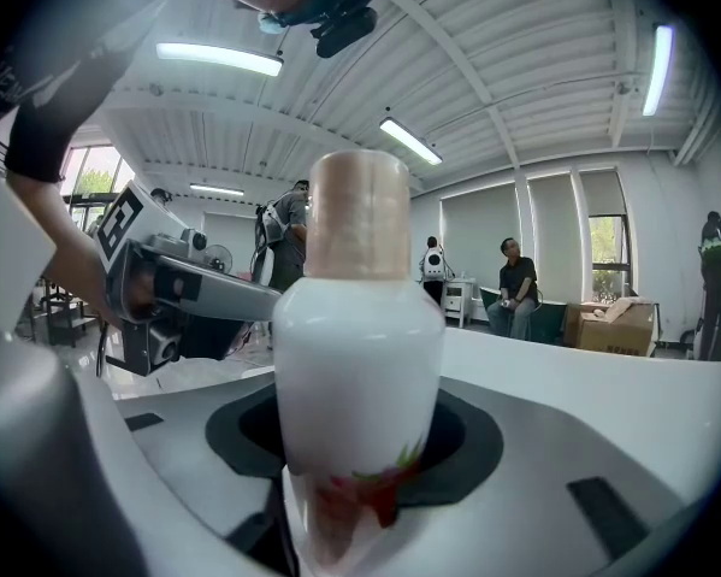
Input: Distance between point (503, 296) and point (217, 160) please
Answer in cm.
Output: I'd say 551.1 centimeters.
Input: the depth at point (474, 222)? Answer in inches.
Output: 133.5 inches.
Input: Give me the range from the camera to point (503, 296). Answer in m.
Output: That's 1.948 meters.
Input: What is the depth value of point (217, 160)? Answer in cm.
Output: About 266.4 centimeters from the camera.
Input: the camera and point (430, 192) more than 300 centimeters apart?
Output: Yes
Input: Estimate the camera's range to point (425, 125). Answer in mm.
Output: Maybe 2136 millimeters.
